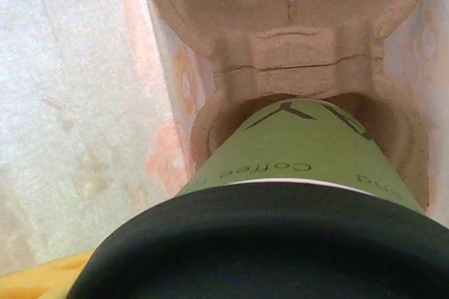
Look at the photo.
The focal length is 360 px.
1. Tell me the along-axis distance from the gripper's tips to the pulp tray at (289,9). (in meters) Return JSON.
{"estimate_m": 0.104}
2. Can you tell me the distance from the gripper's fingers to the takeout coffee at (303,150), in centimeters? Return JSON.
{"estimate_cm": 3.0}
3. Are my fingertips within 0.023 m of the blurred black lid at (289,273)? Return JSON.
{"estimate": false}
